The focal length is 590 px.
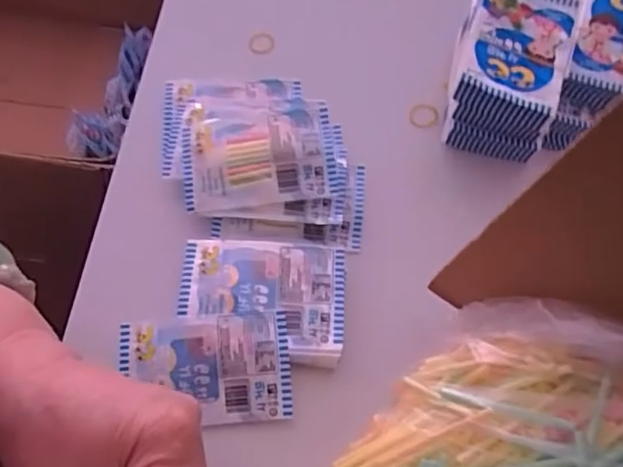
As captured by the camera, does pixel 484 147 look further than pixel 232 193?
Yes

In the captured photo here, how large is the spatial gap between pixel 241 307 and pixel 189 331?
1.36 inches

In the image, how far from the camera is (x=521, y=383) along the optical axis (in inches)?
10.79

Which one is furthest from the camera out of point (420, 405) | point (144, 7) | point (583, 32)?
point (144, 7)

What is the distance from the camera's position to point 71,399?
243 mm

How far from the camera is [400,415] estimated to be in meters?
0.301

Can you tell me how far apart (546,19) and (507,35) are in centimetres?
3.1

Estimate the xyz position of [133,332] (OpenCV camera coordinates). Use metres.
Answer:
(-0.110, 0.061, 0.363)

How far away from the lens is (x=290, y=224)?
407 mm

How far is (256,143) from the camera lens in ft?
1.326

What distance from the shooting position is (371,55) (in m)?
0.562

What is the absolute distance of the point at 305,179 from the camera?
39.8cm

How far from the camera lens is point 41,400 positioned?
0.787ft

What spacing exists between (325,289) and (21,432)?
0.638 feet

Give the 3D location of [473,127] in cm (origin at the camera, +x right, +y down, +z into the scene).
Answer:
(11.8, -7.7, 42.7)

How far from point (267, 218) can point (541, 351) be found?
198 mm

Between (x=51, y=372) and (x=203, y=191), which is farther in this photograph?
(x=203, y=191)

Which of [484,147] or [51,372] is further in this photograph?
[484,147]

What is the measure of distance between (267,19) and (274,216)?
0.231 meters

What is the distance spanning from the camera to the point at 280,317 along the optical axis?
14.49 inches

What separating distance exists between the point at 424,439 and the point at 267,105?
0.870ft

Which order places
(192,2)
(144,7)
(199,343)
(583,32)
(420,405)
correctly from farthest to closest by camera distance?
(144,7)
(192,2)
(583,32)
(199,343)
(420,405)

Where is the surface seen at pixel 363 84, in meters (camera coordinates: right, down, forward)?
(0.051, -0.147, 0.582)
